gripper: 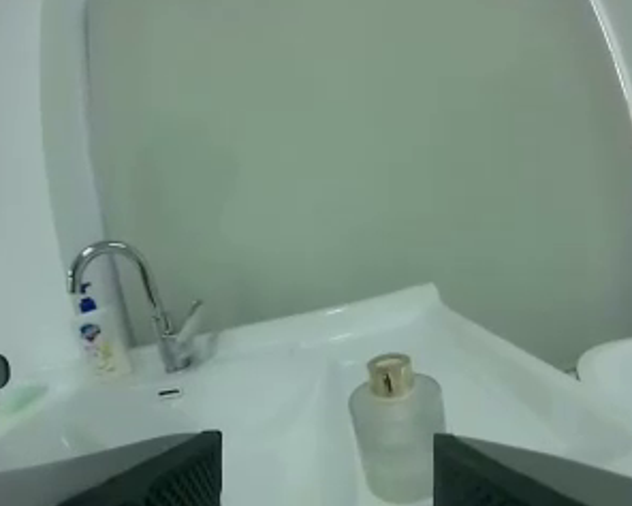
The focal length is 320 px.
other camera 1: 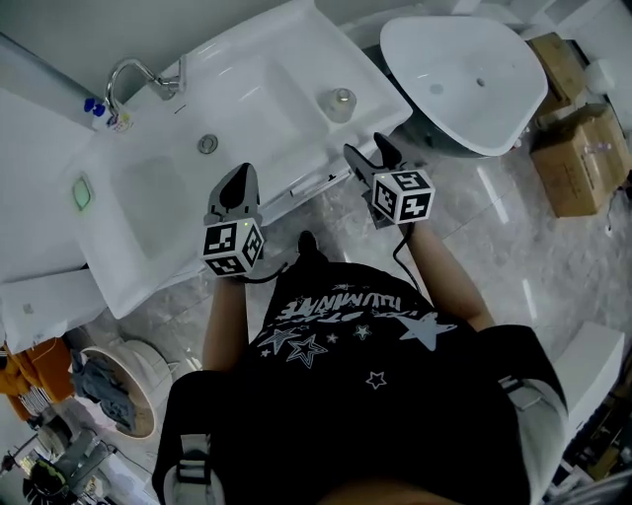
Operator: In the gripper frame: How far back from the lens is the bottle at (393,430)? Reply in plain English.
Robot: Close to 19.3 centimeters.
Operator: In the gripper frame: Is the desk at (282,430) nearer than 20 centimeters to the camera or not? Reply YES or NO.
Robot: NO
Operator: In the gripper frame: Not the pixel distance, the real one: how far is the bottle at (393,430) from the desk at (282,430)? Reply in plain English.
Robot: Close to 34.2 centimeters.
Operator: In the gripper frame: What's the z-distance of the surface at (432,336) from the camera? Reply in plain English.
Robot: Somewhere near 48.8 centimeters.
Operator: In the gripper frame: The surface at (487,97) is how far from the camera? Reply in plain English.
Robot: 73.7 centimeters from the camera.
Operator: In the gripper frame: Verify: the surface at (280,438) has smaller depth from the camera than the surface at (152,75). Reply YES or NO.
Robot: YES
